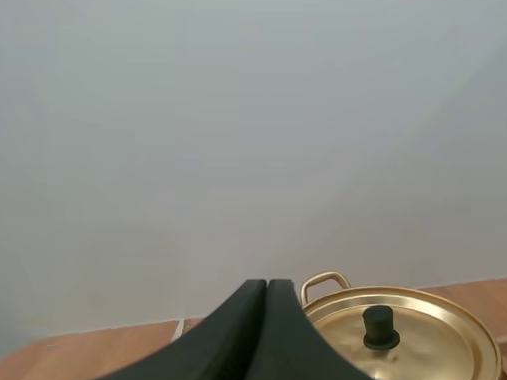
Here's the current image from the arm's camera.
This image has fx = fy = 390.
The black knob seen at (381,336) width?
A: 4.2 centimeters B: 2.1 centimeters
B
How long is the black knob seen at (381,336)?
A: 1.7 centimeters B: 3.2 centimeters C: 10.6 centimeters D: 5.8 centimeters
B
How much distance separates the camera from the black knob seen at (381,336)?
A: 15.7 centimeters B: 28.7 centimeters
B
